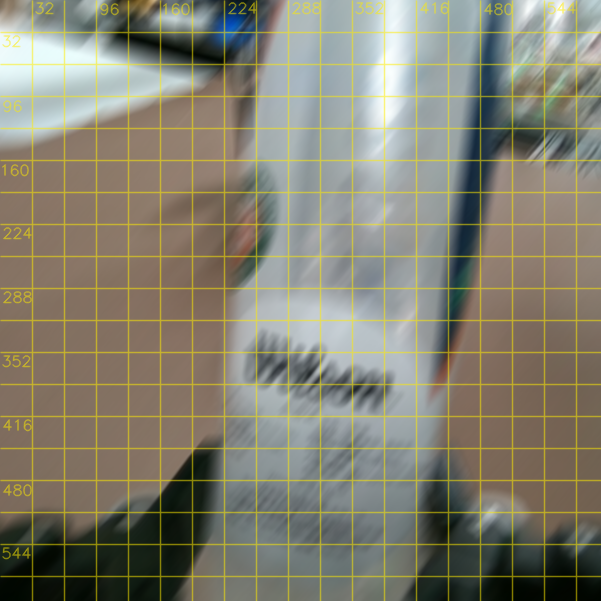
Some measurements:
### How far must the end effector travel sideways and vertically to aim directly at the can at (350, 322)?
Just 0.4 in to the right and 2.5 in up.

